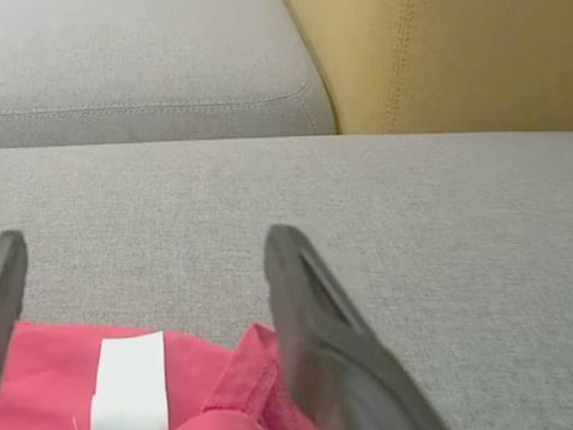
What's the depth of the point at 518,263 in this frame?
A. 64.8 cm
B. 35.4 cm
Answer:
B.
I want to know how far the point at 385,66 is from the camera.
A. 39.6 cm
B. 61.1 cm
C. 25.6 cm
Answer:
B.
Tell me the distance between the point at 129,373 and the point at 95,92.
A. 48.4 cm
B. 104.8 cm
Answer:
A.
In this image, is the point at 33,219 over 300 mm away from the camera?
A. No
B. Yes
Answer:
B.
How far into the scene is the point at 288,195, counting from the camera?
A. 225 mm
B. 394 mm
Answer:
B.
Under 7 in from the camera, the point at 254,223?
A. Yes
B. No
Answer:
B.
